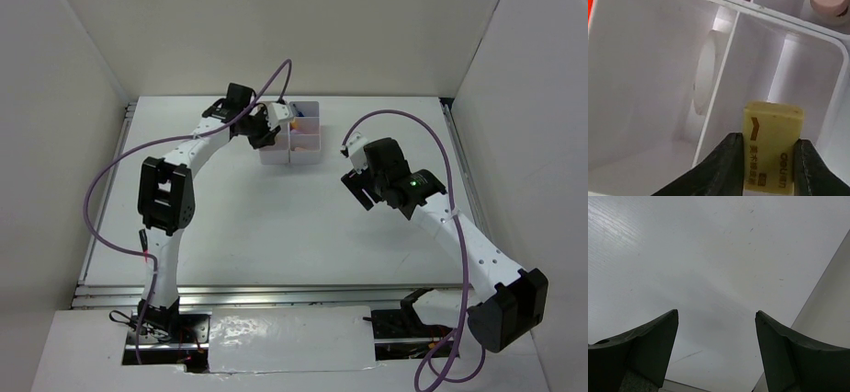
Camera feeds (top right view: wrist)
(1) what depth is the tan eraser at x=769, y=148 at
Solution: about 13.6 cm
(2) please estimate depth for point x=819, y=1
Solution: about 19.3 cm
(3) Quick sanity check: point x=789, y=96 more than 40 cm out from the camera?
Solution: no
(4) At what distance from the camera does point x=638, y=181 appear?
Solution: about 18.9 cm
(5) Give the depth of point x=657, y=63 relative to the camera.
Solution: about 20.8 cm
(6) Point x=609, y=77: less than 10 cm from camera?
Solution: no
